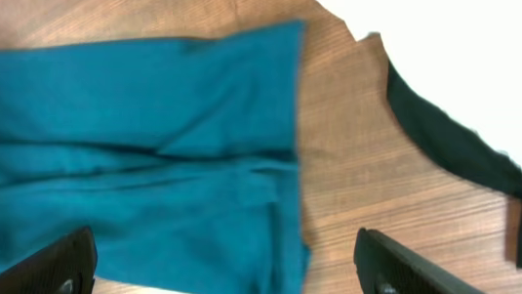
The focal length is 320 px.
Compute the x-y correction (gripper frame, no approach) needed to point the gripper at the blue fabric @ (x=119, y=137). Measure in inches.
Left 4.4 in / down 2.6 in
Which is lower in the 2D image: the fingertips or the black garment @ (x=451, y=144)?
The fingertips
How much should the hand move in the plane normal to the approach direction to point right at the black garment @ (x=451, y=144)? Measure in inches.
Right 6.2 in / down 1.4 in
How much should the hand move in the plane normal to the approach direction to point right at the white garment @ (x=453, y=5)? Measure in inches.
Right 5.6 in / up 2.3 in
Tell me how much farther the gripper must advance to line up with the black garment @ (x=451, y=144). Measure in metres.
0.132 m
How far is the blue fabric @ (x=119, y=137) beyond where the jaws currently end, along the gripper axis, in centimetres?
20.6 cm
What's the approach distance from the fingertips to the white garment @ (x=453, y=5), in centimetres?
14.6 cm
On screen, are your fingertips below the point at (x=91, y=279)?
No
